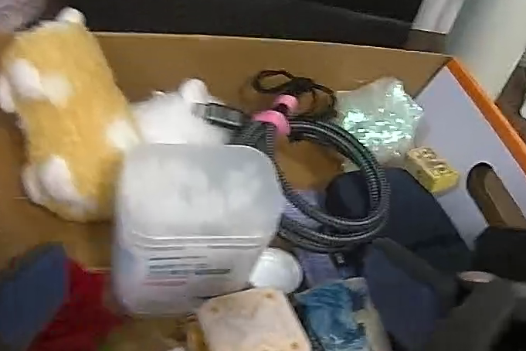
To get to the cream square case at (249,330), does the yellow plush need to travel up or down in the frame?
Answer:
down
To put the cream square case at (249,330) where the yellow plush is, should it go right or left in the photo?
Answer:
left
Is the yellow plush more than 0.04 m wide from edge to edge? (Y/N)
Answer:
Y
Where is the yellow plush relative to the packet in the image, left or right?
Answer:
left
